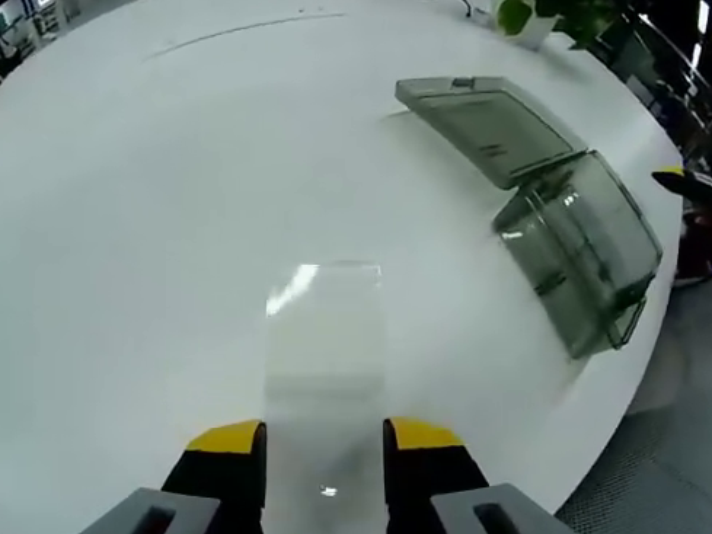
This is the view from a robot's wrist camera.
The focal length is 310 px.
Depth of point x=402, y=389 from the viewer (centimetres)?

13.9 cm

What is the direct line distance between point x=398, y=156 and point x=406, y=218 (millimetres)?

54 mm

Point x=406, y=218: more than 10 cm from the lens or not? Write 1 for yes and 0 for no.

1

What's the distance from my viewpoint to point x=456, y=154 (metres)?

0.220 m

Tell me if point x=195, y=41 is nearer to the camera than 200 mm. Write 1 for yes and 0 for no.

0

